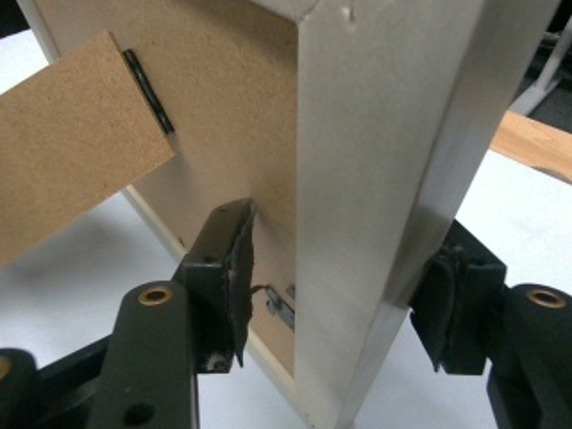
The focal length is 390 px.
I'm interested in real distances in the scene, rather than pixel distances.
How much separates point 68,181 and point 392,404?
0.564 feet

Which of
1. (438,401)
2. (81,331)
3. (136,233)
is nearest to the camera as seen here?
(438,401)

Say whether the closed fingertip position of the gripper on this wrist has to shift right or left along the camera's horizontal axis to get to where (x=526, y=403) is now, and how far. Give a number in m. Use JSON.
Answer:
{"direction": "right", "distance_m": 0.031}

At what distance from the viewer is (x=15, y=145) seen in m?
0.140

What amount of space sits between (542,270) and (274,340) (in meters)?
0.171

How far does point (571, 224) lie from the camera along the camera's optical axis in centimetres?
25.5

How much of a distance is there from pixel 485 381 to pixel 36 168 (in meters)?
0.220

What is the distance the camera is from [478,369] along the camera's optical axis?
79 millimetres

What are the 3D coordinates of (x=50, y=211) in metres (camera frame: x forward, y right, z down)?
(0.152, -0.092, -0.001)

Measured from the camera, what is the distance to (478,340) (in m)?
0.077

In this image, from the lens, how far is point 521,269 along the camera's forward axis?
0.233 m

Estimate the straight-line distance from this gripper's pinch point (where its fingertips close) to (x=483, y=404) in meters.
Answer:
0.139

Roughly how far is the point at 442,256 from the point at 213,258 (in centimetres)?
4.6

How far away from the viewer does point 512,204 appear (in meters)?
0.267

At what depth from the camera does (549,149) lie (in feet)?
1.100

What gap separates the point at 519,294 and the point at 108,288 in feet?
0.715

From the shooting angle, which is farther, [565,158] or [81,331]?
[565,158]

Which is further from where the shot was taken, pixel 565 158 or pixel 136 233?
pixel 565 158

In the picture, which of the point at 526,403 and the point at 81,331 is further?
the point at 81,331

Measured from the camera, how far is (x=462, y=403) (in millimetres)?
184

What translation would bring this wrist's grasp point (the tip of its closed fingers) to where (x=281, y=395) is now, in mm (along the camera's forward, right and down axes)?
(75, -11, 81)

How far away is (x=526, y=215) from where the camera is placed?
26.1 cm

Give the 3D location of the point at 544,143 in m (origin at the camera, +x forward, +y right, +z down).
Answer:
(0.340, 0.228, -0.062)

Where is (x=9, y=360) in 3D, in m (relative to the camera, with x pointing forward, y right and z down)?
(0.056, -0.040, 0.021)

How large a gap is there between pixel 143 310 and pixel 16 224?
121 mm

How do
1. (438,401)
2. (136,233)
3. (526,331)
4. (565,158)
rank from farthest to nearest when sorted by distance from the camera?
(565,158), (136,233), (438,401), (526,331)

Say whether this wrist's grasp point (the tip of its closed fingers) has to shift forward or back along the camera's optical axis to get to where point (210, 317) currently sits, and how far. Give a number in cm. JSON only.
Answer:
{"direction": "back", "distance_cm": 3.7}
